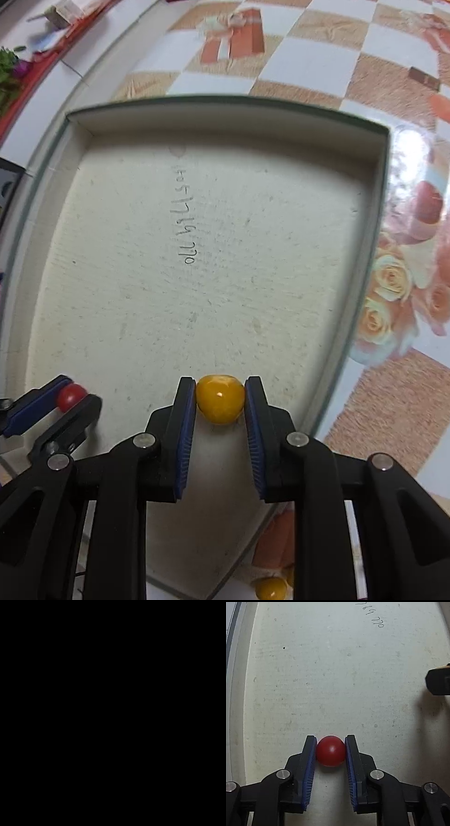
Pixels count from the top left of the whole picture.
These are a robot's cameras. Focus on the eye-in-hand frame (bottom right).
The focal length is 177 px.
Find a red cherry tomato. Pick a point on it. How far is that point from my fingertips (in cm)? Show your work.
Where the fingertips would meet: pixel (331, 740), depth ≈ 13.1 cm
Red cherry tomato: pixel (331, 750), depth ≈ 10.9 cm
Ahead = object depth − fingertip depth = 10.9 − 13.1 = -2.2 cm
Right of the fingertips ≈ 0.0 cm
Down from the fingertips ≈ 0.1 cm
Straight-line distance = √(ahead² + right² + down²) = √((-2.2)² + 0.0² + 0.1²) = 2.2 cm
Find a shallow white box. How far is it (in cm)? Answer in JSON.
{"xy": [344, 637], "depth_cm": 14.5}
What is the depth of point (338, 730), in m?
0.131
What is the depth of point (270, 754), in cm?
13.0
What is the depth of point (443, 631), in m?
0.148
